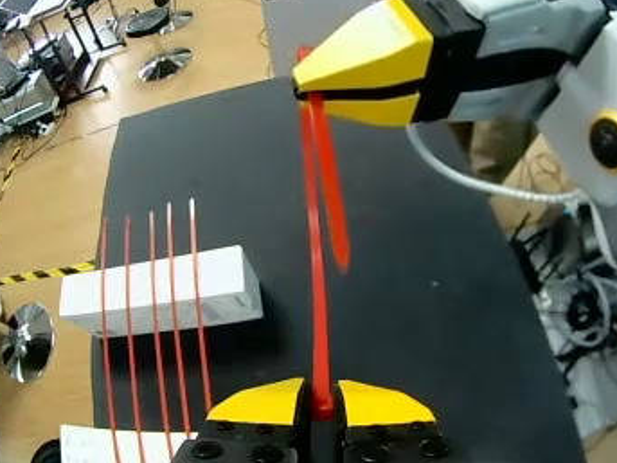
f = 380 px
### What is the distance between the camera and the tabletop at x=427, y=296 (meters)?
0.525 m

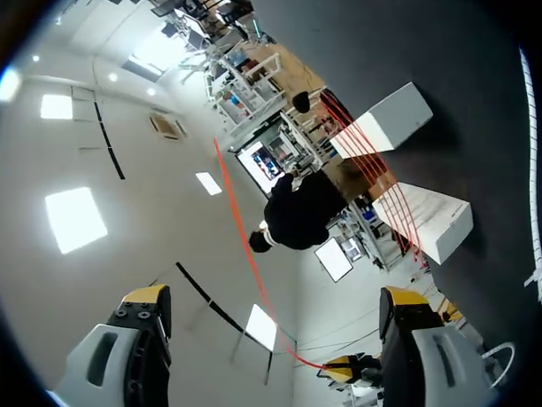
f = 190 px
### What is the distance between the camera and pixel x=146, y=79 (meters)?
3.733 m

